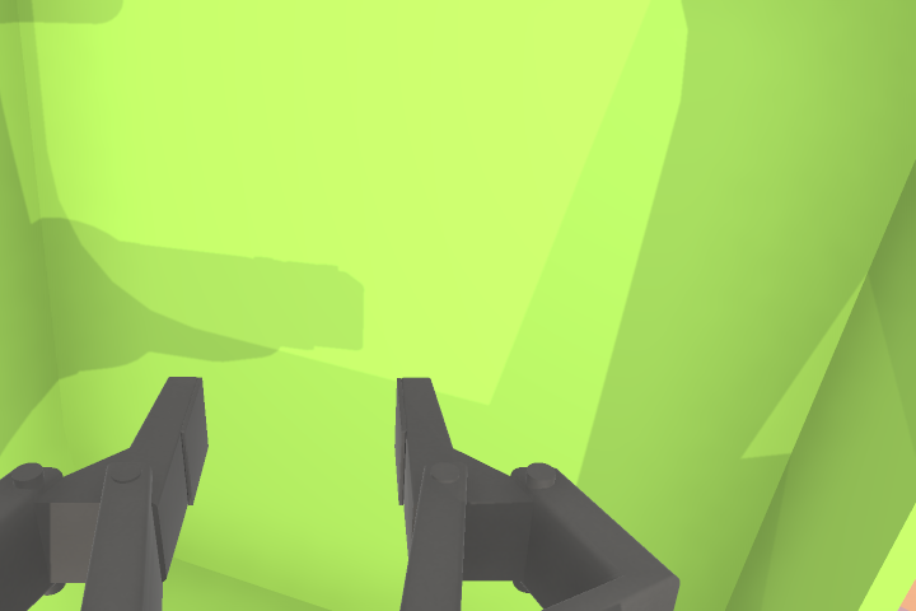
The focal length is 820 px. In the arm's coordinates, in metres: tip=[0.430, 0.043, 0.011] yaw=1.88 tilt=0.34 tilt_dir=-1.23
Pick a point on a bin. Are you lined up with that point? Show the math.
Bin: pixel (379, 231)
Spot straight below the gripper: (399, 277)
Error right in the image: about -0.006 m
Error up in the image: about 0.012 m
Image right, in the arm's axes = (cos(yaw), sin(yaw)) = (cos(1.88), sin(1.88)) = (-0.304, 0.953)
Image up, in the arm's axes = (-sin(yaw), cos(yaw)) = (-0.953, -0.304)
Move = error right * image right + error up * image up = -0.006 * (-0.304, 0.953) + 0.012 * (-0.953, -0.304) = (-0.010, -0.009) m
New position = tip + move = (0.430, 0.043) + (-0.010, -0.009) = (0.420, 0.034) m
Length of the move = sqrt((-0.010)^2 + (-0.009)^2) = 0.013 m
Lined up (within 0.02 m)? 0.013 < 0.02, so yes
